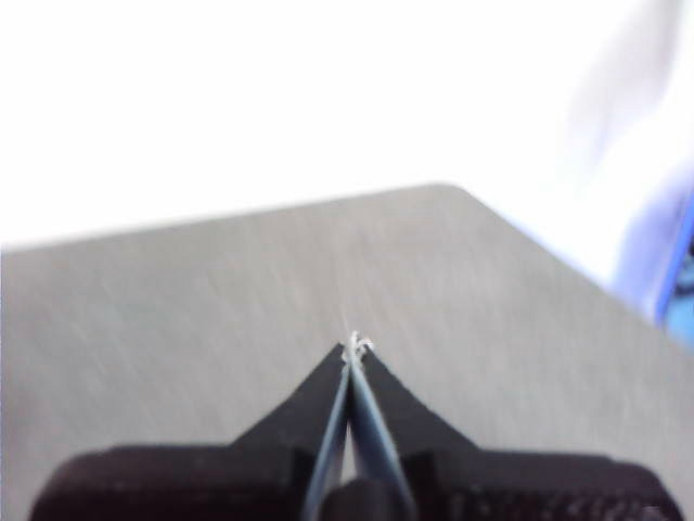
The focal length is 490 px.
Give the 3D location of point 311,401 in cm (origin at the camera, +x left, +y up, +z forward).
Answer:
(0.9, -2.8, 9.5)

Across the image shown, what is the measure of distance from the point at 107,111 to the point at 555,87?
2.234 feet

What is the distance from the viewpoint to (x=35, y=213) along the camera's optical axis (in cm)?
70.4

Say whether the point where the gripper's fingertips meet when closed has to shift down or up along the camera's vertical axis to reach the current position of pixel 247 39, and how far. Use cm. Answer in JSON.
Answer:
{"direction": "up", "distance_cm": 31.6}

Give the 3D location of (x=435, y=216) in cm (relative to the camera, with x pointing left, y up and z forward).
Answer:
(-12.2, 6.5, 74.8)

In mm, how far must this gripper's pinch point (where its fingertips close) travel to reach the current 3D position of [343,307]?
407

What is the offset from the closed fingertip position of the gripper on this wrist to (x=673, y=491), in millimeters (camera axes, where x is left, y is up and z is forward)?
(-219, -134, 201)

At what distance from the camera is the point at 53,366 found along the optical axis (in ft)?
1.56

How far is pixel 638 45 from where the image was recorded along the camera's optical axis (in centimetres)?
81.5

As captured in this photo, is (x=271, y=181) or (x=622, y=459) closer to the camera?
(x=622, y=459)

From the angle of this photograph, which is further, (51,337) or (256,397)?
(51,337)

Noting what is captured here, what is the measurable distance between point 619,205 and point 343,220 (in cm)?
57.3

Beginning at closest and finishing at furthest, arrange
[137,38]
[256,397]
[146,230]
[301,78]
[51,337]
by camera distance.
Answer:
1. [256,397]
2. [51,337]
3. [137,38]
4. [301,78]
5. [146,230]

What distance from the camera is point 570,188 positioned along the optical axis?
913 millimetres

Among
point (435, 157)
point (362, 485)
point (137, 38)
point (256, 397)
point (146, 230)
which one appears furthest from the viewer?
point (435, 157)

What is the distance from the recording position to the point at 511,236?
0.68 meters

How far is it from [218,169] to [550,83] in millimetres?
549

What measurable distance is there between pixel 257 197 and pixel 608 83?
0.62m

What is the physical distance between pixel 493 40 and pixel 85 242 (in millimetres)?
674

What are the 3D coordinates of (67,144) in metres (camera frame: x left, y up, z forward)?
(0.389, 0.154, 0.665)

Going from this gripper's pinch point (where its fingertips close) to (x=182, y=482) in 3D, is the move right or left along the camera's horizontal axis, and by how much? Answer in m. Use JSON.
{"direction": "left", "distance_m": 0.018}

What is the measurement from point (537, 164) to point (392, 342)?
539 millimetres

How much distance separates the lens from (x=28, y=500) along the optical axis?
348mm

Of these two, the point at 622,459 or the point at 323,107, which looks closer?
the point at 622,459

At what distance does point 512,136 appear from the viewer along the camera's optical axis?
828 millimetres

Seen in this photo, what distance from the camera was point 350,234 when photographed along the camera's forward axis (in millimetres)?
698

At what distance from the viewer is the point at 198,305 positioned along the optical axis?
554mm
